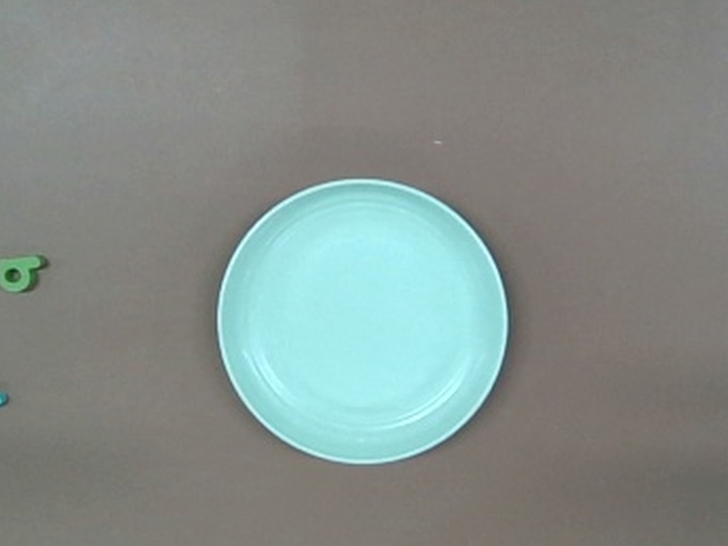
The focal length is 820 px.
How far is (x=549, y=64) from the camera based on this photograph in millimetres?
554

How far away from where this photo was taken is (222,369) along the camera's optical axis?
1.967ft

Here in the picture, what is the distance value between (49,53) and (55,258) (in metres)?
0.143

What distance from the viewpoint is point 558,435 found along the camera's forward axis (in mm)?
583

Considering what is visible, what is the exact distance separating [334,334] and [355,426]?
0.069m

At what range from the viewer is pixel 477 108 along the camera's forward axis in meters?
0.562

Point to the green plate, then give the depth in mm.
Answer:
[361,321], 581 mm

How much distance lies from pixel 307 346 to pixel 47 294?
192 mm

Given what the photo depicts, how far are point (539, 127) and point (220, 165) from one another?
0.224 meters

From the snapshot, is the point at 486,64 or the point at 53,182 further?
the point at 53,182

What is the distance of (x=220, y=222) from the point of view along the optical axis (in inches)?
23.09

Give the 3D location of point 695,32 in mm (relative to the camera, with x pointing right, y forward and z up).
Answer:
(226, 543, 164)

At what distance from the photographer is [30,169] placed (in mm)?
594

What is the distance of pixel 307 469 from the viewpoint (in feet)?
1.977

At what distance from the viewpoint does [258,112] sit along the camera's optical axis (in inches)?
22.65

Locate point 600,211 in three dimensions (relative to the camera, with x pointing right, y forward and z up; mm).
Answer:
(166, 563, 43)
